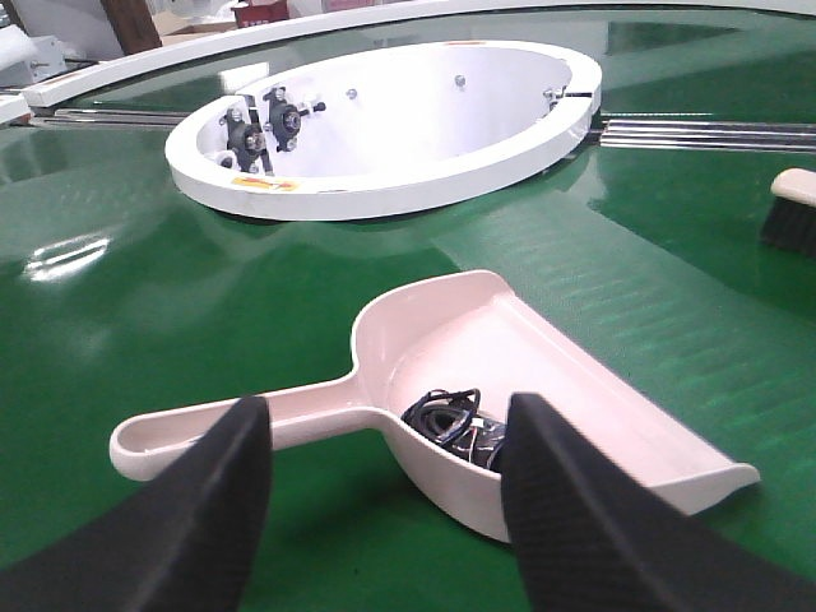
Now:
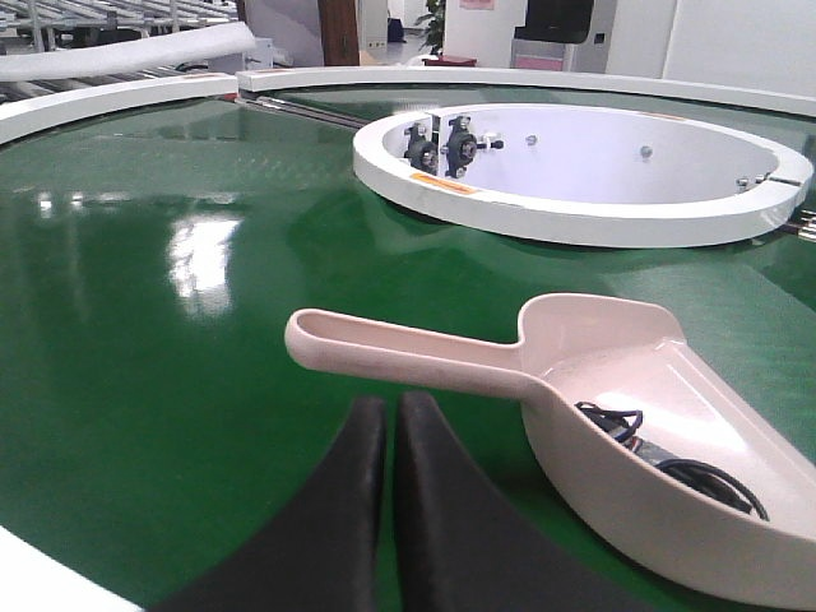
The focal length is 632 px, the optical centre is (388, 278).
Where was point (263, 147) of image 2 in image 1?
[72, 176]
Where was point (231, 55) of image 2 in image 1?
[12, 66]
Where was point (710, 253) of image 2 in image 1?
[528, 185]
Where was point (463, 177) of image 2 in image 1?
[295, 149]
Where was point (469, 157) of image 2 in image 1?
[295, 128]
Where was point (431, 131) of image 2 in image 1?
[248, 112]
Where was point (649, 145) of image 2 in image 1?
[461, 74]
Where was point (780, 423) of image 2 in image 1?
[601, 352]
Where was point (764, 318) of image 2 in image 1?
[577, 244]
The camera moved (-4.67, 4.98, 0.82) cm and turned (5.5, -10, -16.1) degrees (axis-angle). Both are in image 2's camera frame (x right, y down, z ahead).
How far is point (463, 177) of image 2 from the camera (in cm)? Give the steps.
Same point in image 1: (295, 149)
Lens distortion: small
With the camera's turn undone = (295, 149) rotated by (-5.5, 10, 16.1) degrees = (435, 206)
Shift in y = 206 - 177 = 29 px
Pixels from centre = 206 - 278 = -72 px
Depth = (focal length * move down - pixels from centre * move ahead) / shift = (632 * 4.98 - (-72) * 0.82) / 29 = (3147.36 - (-59.04)) / 29 = 3206.4 / 29 = 110.6 cm
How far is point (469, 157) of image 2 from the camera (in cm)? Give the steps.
Same point in image 1: (295, 128)
Lens distortion: small
With the camera's turn undone = (295, 128) rotated by (-5.5, 10, 16.1) degrees = (441, 187)
Shift in y = 187 - 157 = 30 px
Pixels from centre = 187 - 278 = -91 px
Depth = (focal length * move down - pixels from centre * move ahead) / shift = (632 * 4.98 - (-91) * 0.82) / 30 = (3147.36 - (-74.62)) / 30 = 3221.98 / 30 = 107.4 cm
